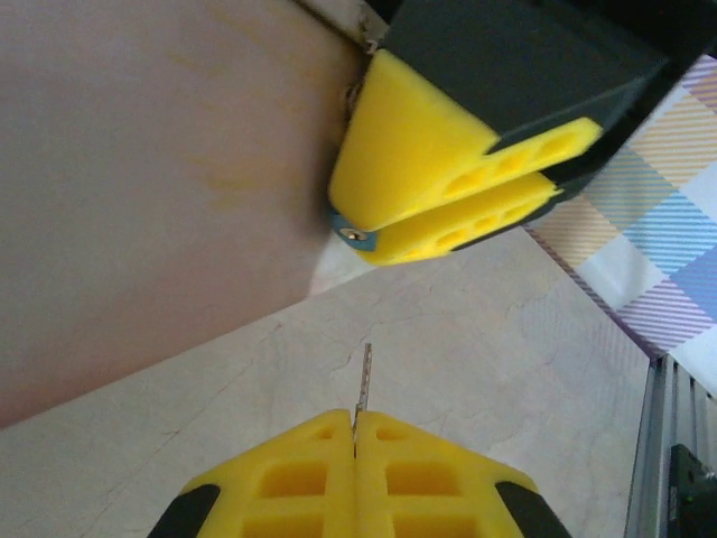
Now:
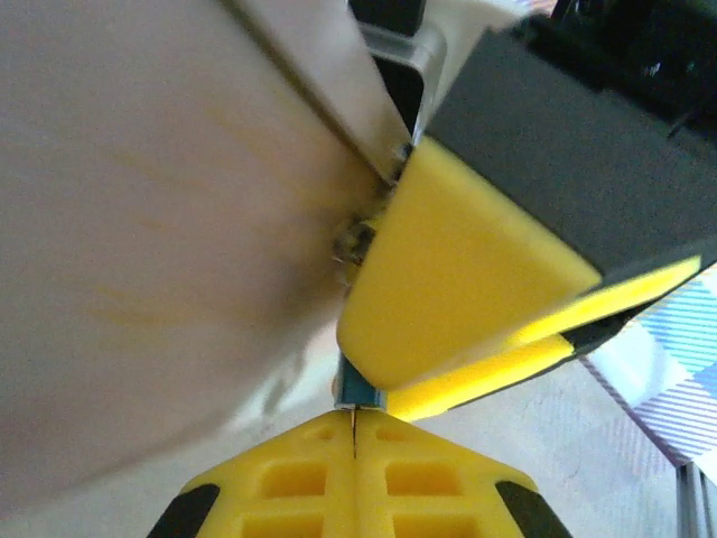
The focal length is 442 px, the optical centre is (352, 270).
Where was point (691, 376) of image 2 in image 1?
[668, 277]
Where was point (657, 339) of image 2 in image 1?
[636, 246]
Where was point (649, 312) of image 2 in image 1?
[626, 217]
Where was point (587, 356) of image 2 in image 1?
[572, 264]
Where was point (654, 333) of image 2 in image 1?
[635, 240]
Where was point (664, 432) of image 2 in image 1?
[643, 329]
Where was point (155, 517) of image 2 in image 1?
[198, 385]
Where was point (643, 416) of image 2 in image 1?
[624, 317]
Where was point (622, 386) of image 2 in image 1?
[605, 292]
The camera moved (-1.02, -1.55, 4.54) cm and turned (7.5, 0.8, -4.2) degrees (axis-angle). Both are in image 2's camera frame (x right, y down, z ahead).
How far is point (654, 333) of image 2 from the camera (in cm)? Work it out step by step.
Match in image 1: (635, 240)
Lens distortion: small
With the camera's turn undone = (635, 240) rotated by (-7.5, -0.8, 4.2) degrees = (626, 318)
Parallax in x = 626 - 654 = -28 px
Pixels from centre = 626 - 352 = 274 px
Depth = (focal length · move right - pixels from centre · move ahead) / parallax = (442 · (-1.02) - 274 · 4.54) / (-28) = (-450.84 - 1243.96) / (-28) = -1694.8 / (-28) = 60.5 cm
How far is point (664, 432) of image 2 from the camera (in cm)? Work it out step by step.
Match in image 1: (643, 329)
Lens distortion: small
With the camera's turn undone = (643, 329) rotated by (-7.5, -0.8, 4.2) degrees = (635, 410)
Parallax in x = 635 - 664 = -29 px
Pixels from centre = 635 - 352 = 283 px
Depth = (focal length · move right - pixels from centre · move ahead) / parallax = (442 · (-1.02) - 283 · 4.54) / (-29) = (-450.84 - 1284.82) / (-29) = -1735.66 / (-29) = 59.9 cm
